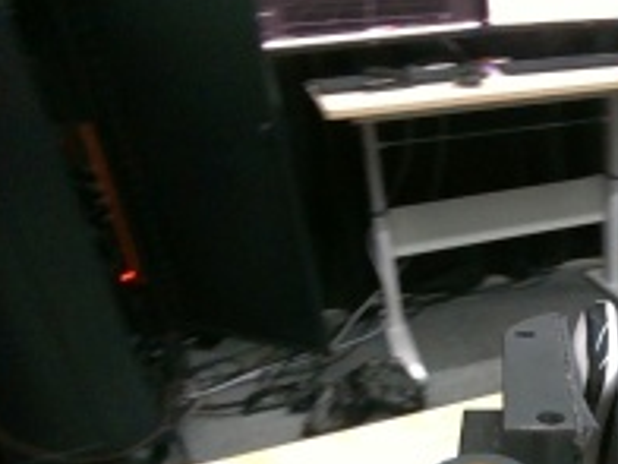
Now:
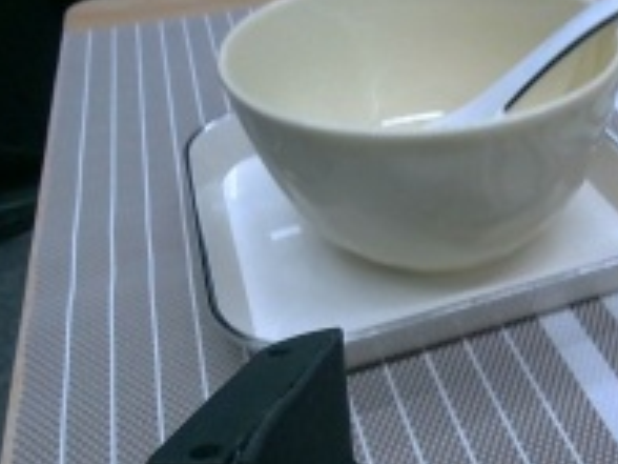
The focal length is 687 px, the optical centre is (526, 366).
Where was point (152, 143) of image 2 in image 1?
out of view
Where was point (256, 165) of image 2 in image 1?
out of view
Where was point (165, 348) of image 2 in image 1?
out of view
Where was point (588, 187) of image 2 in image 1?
out of view
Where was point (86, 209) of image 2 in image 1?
out of view
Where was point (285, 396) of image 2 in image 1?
on the gripper
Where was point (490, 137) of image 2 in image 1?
out of view
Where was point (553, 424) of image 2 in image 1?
out of view
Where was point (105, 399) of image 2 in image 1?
out of view
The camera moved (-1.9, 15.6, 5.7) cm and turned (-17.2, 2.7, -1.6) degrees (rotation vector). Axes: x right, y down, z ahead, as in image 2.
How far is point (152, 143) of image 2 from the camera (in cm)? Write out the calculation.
Same point in image 1: out of view, so can't triangulate
Depth by eye ≈ 30.0 cm
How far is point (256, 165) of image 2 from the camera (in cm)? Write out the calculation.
Same point in image 1: out of view, so can't triangulate
Depth by eye ≈ 27.8 cm
